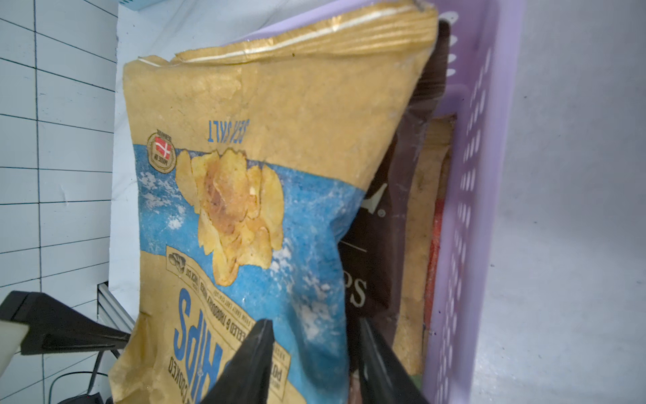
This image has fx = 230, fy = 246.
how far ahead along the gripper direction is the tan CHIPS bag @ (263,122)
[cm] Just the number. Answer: 5.1
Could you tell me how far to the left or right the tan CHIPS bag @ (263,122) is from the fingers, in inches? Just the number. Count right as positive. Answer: -1.0
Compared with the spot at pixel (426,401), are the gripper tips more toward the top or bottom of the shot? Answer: top
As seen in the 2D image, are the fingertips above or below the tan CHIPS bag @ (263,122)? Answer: below
